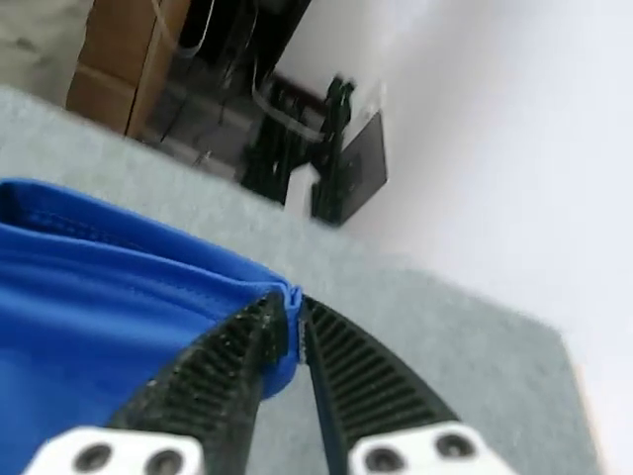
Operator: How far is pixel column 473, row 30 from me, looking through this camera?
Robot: 33 inches from the camera.
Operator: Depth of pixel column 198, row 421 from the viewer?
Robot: About 3 inches.
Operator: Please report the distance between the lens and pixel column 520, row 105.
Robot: 26 inches, roughly.
